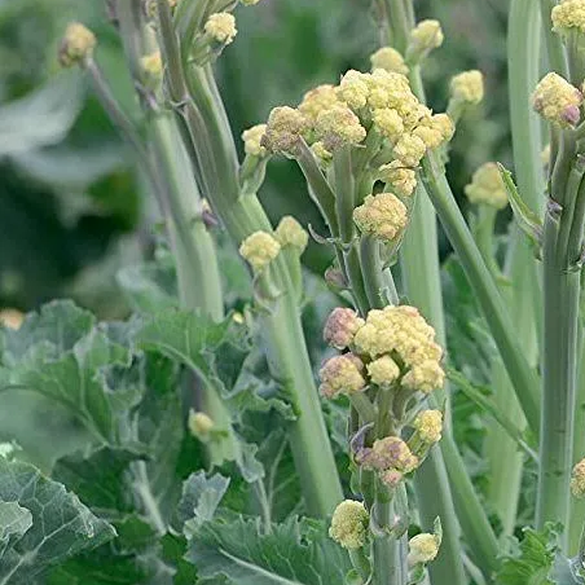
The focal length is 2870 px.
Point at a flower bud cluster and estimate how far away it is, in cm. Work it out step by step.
Pixel: (385, 386)
Opposite edges: (372, 311), (400, 479)
Span in the image = √((400 − 372)² + (479 − 311)²) = 170 px
Real span ≈ 6.6 cm
Depth = focal length × real span / span in the image = 2870 × 6.6 / 170 = 111.4 cm
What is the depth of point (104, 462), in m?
1.372
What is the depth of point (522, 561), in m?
1.259
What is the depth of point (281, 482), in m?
1.377
